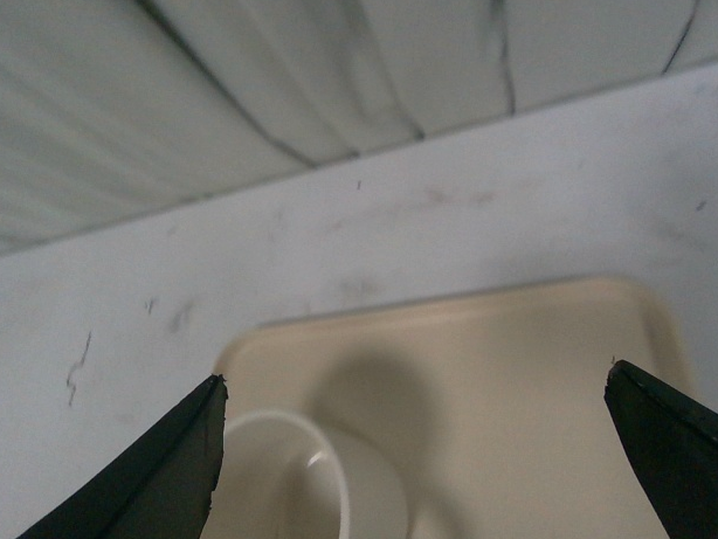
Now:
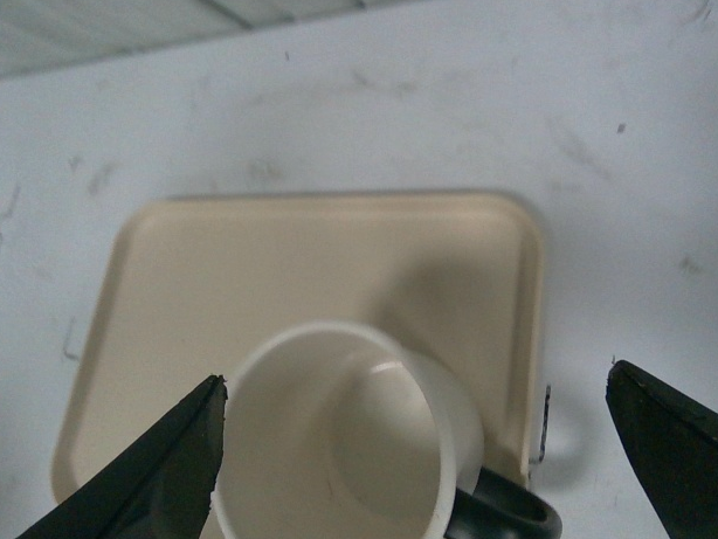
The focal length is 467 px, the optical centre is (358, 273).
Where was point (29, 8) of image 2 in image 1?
[120, 173]
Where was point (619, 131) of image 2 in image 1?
[700, 208]
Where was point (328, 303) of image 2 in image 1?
[458, 404]
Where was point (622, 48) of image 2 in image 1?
[676, 143]
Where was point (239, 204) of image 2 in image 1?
[341, 320]
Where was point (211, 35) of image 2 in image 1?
[280, 177]
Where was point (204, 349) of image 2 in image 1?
[327, 472]
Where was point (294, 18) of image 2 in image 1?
[359, 152]
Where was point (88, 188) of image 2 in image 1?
[168, 327]
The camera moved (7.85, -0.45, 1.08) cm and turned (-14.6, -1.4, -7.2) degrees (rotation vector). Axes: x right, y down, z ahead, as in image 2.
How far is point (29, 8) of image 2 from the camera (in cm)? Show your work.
In image 1: (120, 173)
Lens distortion: small
Without the rotation = (120, 173) rotated by (14.6, 1.4, 7.2) degrees = (134, 8)
Parallax in x = 134 - 29 = 105 px
Pixels from centre = 134 - 358 = -224 px
Depth = (focal length × move right - pixels from centre × move ahead) / parallax = (467 × 7.85 - (-224) × 1.08) / 105 = (3665.95 - (-241.92)) / 105 = 3907.87 / 105 = 37.2 cm
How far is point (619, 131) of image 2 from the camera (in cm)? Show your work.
In image 1: (700, 208)
Lens distortion: small
Without the rotation = (700, 208) rotated by (14.6, 1.4, 7.2) degrees = (753, 127)
Parallax in x = 753 - 619 = 134 px
Pixels from centre = 753 - 358 = 395 px
Depth = (focal length × move right - pixels from centre × move ahead) / parallax = (467 × 7.85 - 395 × 1.08) / 134 = (3665.95 - 426.6) / 134 = 3239.35 / 134 = 24.2 cm
